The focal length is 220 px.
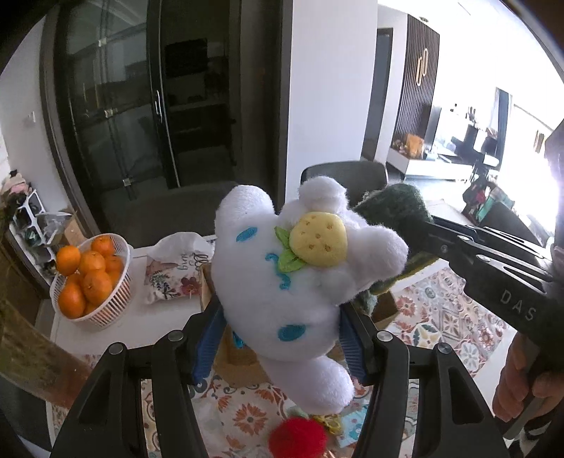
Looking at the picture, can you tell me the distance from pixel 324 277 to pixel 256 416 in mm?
312

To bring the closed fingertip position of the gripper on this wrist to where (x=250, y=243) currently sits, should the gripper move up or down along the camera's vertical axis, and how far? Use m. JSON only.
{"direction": "up", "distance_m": 0.033}

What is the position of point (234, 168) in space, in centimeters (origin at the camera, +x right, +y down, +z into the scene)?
(-33.5, -53.6, 154.3)

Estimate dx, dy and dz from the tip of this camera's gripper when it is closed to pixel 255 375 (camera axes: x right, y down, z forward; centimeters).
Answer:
(-3.0, 13.5, 10.1)

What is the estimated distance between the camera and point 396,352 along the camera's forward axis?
2.49 inches

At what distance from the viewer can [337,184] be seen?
101mm

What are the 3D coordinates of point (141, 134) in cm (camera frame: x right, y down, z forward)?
(-85.6, -65.1, 102.4)

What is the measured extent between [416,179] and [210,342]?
9.847 feet

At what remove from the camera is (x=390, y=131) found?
229.6cm

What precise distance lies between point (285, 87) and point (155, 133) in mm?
830

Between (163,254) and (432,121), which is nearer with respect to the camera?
(163,254)

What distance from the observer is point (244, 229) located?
104mm

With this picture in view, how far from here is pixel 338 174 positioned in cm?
66.1

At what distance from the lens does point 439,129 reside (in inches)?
88.12

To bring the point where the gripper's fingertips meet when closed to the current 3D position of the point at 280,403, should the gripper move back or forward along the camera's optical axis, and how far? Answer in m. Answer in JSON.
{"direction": "forward", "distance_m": 0.141}

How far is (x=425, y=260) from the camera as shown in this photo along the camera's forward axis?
11.8cm

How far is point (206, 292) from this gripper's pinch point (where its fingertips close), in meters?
0.185

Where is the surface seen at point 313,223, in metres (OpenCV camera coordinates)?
(0.015, -0.007, 0.092)

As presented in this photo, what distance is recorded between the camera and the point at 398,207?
5.07 inches

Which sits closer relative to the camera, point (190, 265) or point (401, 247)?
point (401, 247)

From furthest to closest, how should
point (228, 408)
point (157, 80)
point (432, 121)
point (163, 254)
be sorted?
point (432, 121) → point (157, 80) → point (163, 254) → point (228, 408)

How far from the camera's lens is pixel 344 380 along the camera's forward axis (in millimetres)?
96

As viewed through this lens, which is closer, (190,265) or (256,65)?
(190,265)

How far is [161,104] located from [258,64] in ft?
2.150

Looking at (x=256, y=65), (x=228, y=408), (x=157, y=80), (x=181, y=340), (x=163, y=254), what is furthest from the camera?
(x=256, y=65)

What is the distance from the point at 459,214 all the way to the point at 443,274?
1.447 ft

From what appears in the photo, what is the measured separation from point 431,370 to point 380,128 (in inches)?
125.24
